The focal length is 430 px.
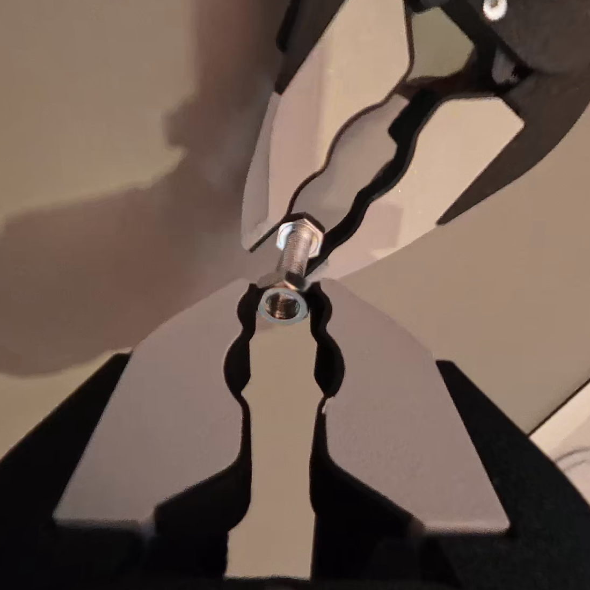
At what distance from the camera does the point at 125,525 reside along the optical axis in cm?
6.0

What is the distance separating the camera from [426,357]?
9.6 cm

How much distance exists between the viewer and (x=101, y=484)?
0.065 meters

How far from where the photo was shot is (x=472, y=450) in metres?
0.074

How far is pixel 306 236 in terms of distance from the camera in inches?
6.17

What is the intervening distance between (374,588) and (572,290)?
35.6 cm

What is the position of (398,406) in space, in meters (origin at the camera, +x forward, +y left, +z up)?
(0.082, -0.020, -0.022)

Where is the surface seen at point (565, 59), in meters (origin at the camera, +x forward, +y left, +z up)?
(0.133, -0.079, 0.068)

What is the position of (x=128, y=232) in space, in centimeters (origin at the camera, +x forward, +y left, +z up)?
(26.4, 10.3, 3.7)

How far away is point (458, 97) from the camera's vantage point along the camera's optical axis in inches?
5.52

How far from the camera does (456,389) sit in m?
0.087

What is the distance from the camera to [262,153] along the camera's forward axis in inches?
5.78

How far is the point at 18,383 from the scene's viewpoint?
0.280 m
